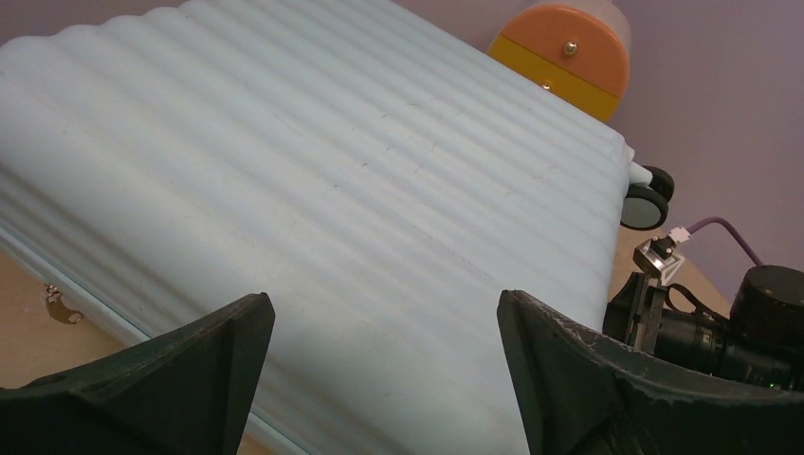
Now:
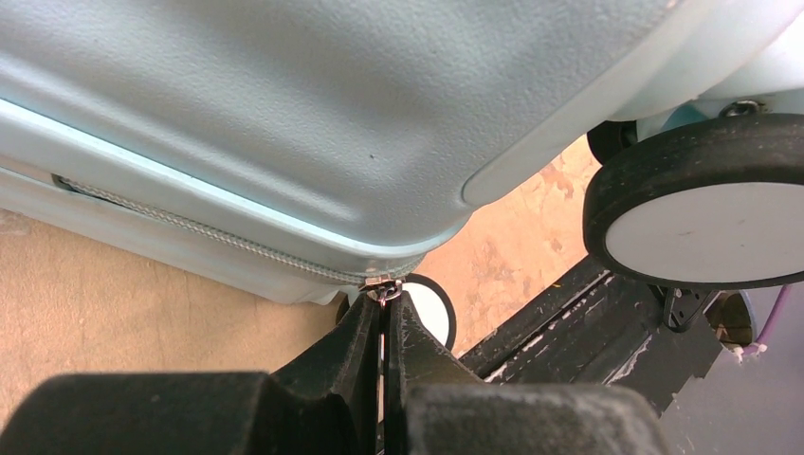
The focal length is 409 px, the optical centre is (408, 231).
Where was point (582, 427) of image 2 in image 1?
on the gripper
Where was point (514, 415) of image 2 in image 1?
on the gripper
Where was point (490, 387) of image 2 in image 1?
on the gripper
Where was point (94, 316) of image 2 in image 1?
out of view
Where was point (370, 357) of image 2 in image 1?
on the gripper
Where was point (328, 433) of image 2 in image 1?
on the gripper
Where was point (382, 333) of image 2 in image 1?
on the gripper
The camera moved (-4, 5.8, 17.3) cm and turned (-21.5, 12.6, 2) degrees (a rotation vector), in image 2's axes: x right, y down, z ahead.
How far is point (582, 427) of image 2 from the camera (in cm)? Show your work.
Match in image 1: it moves with the camera, so can't triangulate
Estimated depth ~ 3.1 cm
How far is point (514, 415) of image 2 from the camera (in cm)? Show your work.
Match in image 1: it moves with the camera, so can't triangulate
Estimated depth ~ 3.1 cm
